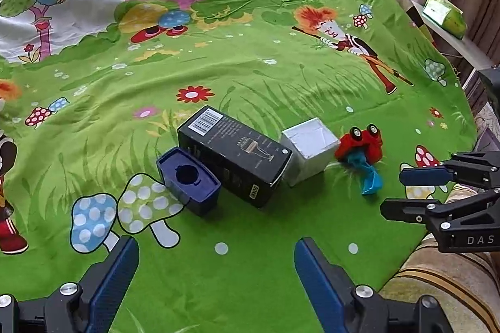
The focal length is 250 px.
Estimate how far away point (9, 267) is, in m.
0.137
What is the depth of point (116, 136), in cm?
23.6
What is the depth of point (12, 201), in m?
0.174
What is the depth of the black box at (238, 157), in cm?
19.0
